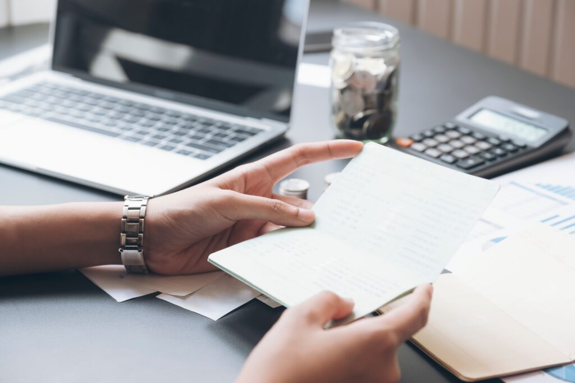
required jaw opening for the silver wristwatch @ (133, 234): 2 centimeters
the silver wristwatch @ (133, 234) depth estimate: 73 centimeters
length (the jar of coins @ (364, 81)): 11 centimeters
